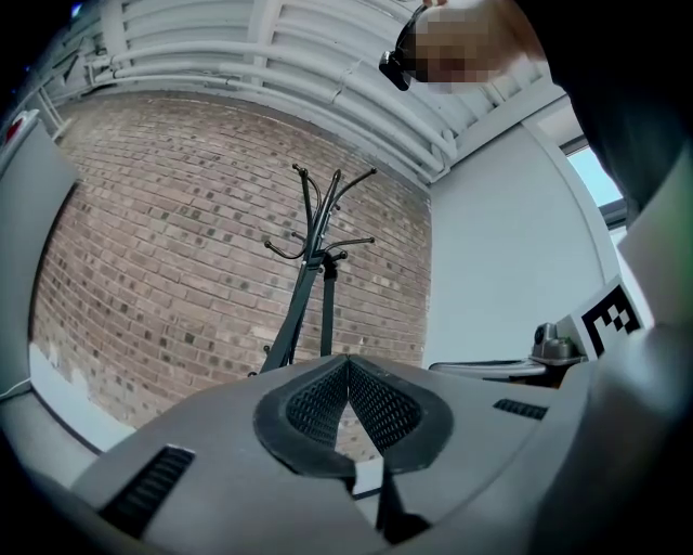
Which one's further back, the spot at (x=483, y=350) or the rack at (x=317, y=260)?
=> the spot at (x=483, y=350)
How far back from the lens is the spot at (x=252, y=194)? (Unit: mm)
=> 725 mm
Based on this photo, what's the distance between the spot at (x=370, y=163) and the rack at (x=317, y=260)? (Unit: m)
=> 1.179 m
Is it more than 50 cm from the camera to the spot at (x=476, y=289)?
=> yes
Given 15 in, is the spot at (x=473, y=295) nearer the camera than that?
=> no
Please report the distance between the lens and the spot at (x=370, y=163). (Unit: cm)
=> 116.7 cm
